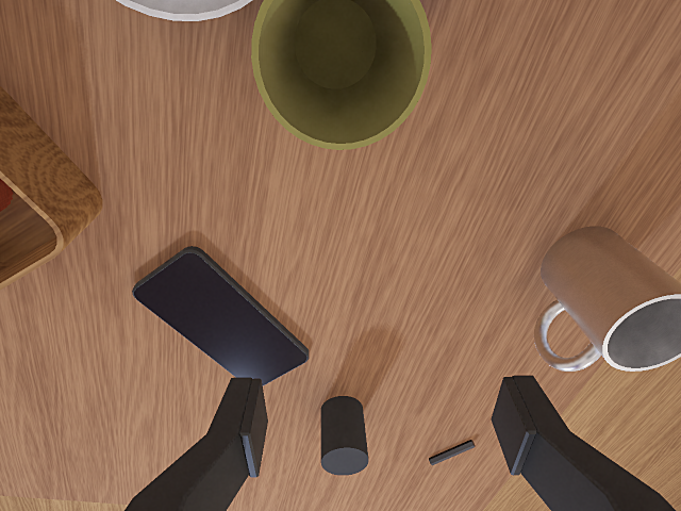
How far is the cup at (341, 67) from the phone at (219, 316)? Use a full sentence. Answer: From the cup at (341, 67) to the phone at (219, 316) it is 8.3 in.
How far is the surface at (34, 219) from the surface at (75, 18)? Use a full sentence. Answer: From the surface at (34, 219) to the surface at (75, 18) it is 5.5 in.
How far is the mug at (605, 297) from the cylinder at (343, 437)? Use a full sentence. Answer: From the mug at (605, 297) to the cylinder at (343, 437) it is 9.5 in.
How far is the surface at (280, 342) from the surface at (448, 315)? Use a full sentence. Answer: From the surface at (280, 342) to the surface at (448, 315) it is 5.8 in.
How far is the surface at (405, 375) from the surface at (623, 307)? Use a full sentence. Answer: From the surface at (405, 375) to the surface at (623, 307) it is 7.8 in.
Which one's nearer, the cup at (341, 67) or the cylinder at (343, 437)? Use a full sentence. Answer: The nearer to the camera, of the cup at (341, 67) and the cylinder at (343, 437), is the cup.
